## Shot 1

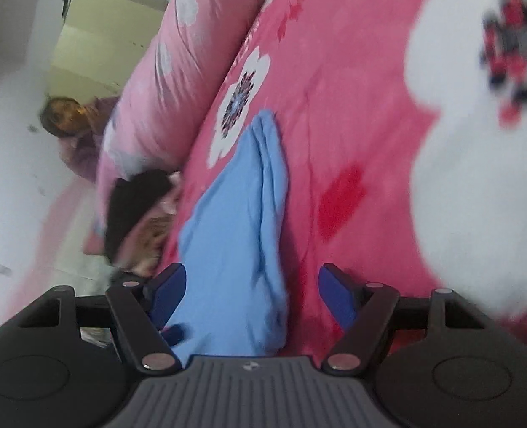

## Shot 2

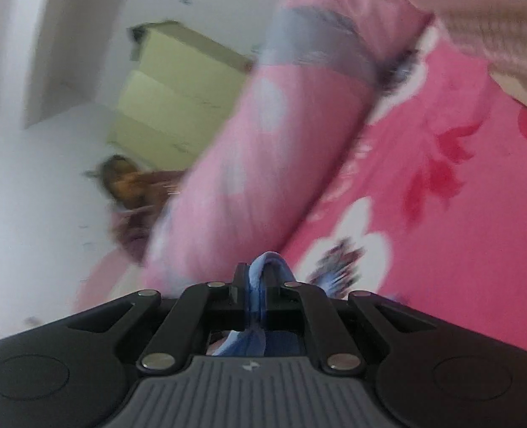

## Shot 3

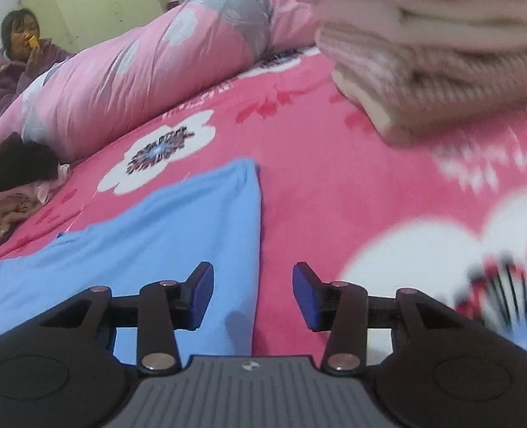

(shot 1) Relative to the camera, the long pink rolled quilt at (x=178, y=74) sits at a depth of 69.9 centimetres.
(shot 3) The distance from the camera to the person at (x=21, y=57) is 88.5 centimetres.
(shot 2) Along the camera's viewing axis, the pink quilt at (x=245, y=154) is 58.2 centimetres out.
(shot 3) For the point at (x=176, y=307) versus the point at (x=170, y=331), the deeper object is the point at (x=176, y=307).
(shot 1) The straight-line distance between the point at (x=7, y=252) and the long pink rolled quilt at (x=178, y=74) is 154.3 centimetres.
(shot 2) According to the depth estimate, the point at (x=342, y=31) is 47.8 centimetres from the camera.
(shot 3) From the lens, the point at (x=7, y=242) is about 50.0 centimetres away.
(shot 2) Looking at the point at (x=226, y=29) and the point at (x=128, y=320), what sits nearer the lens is the point at (x=128, y=320).
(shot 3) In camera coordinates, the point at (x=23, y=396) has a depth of 3.8 centimetres.
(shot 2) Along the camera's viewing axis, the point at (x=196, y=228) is 65.5 centimetres out.
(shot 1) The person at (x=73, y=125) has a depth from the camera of 118.4 centimetres.
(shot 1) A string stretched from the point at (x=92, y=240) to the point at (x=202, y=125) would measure 127.2 centimetres.
